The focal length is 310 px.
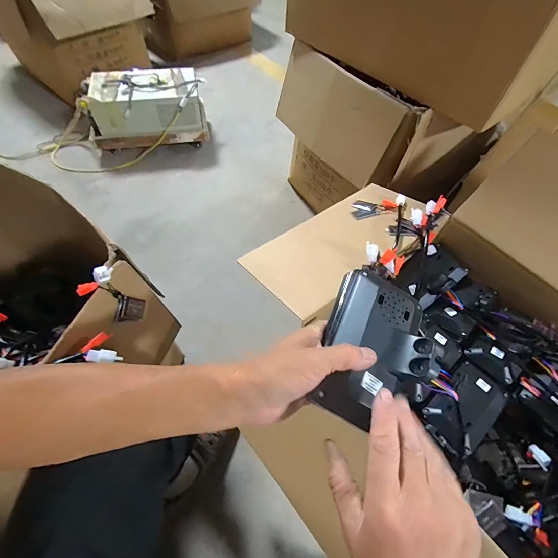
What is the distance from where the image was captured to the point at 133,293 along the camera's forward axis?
468 millimetres

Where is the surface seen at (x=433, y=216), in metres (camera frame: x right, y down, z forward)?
(0.324, -0.132, 0.650)

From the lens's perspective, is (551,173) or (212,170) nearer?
(551,173)

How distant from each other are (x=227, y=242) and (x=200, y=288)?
199 millimetres

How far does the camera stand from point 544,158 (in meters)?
0.696

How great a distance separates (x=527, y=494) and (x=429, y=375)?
1.560 feet

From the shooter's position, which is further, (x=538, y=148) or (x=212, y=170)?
(x=212, y=170)

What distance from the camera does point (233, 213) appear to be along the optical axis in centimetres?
115.2

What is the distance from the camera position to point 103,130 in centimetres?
126.8

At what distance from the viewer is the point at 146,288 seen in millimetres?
491

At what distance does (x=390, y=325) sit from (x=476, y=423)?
337 mm

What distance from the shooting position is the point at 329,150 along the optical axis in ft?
2.845

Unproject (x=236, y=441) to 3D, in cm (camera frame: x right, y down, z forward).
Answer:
(-10.2, 39.4, 75.0)

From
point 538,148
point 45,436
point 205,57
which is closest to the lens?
point 45,436

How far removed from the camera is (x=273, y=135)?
1.552 m

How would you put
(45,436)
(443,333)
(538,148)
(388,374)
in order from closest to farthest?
(45,436), (388,374), (443,333), (538,148)

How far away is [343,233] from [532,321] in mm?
407

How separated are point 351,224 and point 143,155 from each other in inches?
42.10

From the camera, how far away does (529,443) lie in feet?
1.801

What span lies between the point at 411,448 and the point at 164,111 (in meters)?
1.380

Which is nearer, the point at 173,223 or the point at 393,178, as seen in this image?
the point at 393,178

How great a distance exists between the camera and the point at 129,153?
130.4cm

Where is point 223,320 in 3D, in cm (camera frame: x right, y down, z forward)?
(-16.7, 12.6, 93.2)
